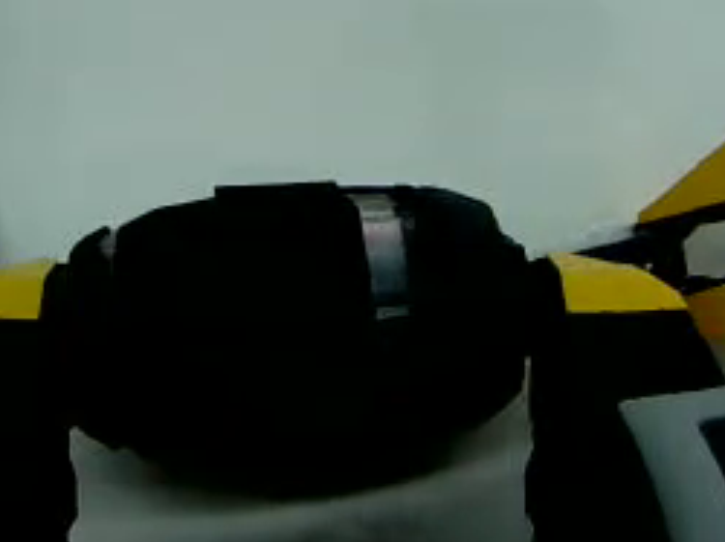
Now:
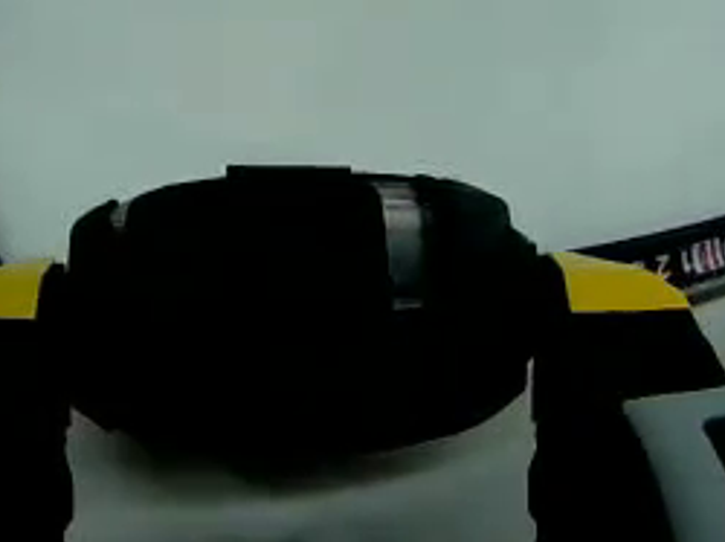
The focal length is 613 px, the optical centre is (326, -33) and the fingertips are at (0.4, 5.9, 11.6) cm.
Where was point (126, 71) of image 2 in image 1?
[124, 94]
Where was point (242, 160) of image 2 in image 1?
[229, 181]
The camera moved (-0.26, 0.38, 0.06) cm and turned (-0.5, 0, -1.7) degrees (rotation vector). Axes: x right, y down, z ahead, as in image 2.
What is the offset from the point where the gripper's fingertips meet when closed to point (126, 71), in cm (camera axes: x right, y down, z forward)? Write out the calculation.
Match in image 1: (124, 94)
Lens distortion: too large to triangulate
Estimated depth: about 17.5 cm
Right of the camera: about -6.0 cm
Down from the camera: about 3.1 cm
From the fingertips = (right, down, depth) - fingertips = (-6.0, 3.1, 17.5) - (0.4, 5.9, 11.6) = (-6.4, -2.8, 5.9) cm
Between the fingers? no
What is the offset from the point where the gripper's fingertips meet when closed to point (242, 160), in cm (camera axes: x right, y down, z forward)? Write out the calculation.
Match in image 1: (229, 181)
Lens distortion: too large to triangulate
Estimated depth: about 16.5 cm
Right of the camera: about -2.4 cm
Down from the camera: about 5.4 cm
From the fingertips = (right, down, depth) - fingertips = (-2.4, 5.4, 16.5) - (0.4, 5.9, 11.6) = (-2.8, -0.5, 4.9) cm
Between the fingers? no
